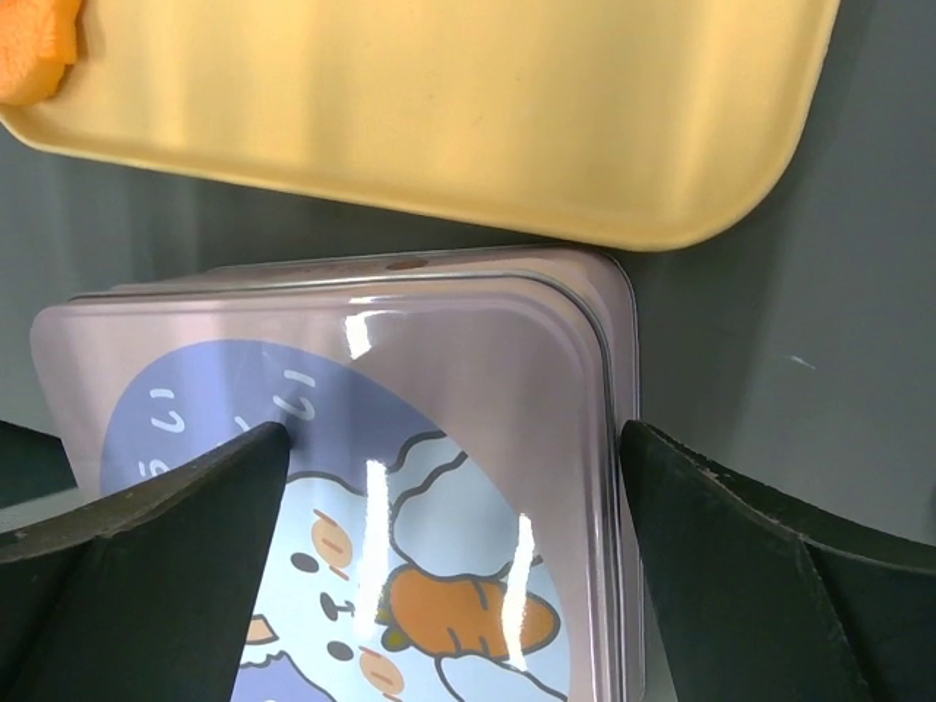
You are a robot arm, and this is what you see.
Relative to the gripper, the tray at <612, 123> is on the right.
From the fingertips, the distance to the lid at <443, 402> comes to 2.4cm.
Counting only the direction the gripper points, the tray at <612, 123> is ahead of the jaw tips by 7.4cm.
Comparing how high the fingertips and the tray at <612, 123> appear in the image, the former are lower.
